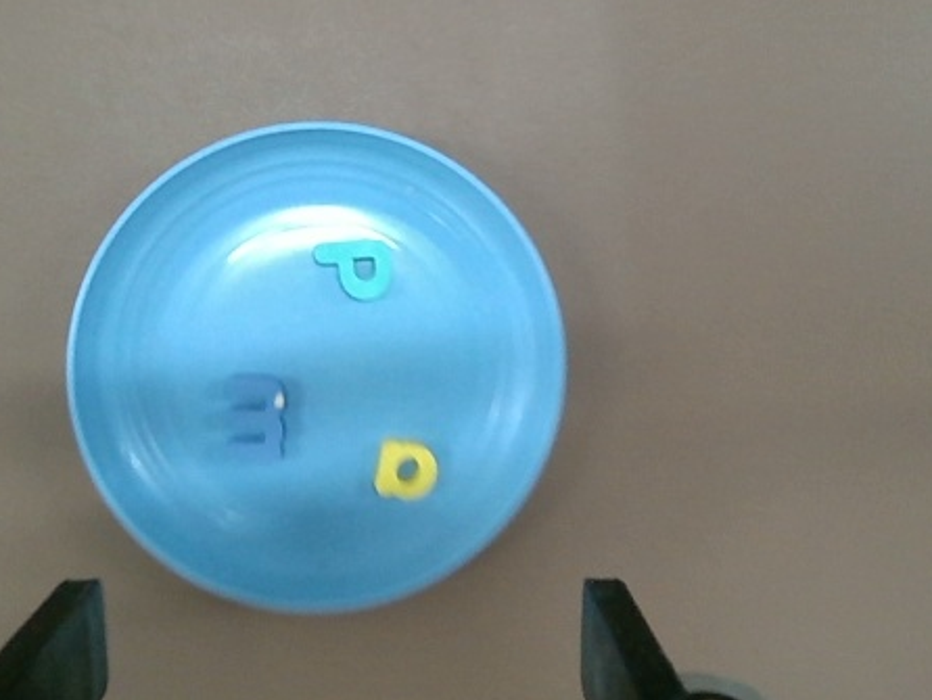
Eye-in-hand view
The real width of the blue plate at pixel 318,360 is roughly 19.8 cm.
